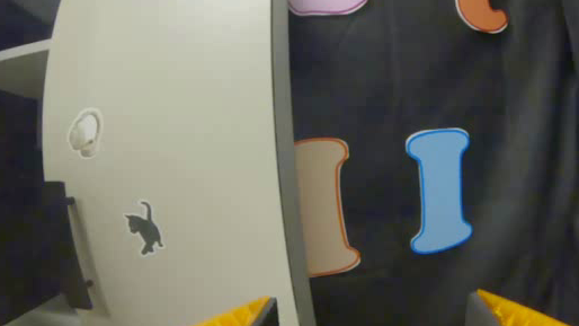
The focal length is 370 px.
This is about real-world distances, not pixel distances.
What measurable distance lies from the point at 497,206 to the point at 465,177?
130mm

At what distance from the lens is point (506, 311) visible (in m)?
0.112

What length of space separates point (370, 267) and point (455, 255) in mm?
224

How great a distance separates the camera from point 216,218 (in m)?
0.335

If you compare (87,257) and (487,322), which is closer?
(487,322)

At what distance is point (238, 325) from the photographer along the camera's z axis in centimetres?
13.0

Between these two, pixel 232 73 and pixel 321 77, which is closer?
pixel 232 73

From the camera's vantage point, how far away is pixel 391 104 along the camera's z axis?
0.740 m

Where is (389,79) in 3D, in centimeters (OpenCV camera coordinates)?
(21.0, -20.5, 73.5)

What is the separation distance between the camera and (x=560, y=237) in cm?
76.5

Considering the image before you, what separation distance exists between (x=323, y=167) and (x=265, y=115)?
384 mm

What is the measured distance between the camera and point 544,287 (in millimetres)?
783

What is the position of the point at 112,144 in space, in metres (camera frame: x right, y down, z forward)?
(-0.176, -0.018, 0.326)

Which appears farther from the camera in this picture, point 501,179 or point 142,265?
point 501,179

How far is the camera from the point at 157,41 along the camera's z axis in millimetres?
331

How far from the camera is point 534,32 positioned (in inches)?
29.07

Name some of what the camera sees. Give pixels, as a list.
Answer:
- shelf (6, 67)

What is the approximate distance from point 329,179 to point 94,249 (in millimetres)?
487
